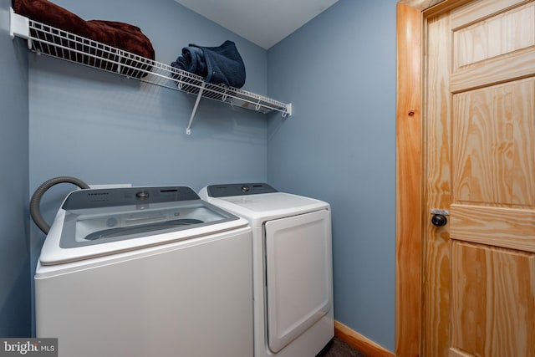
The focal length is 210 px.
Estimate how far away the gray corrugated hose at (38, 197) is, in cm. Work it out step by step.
Endpoints: (78, 179), (36, 225)
Real size ≈ 32.2 cm
Size in the image = √((78 - 36)² + (225 - 179)²) = 62 px
Depth = focal length × real size / size in the image = 210 × 32.2 / 62 = 109.1 cm
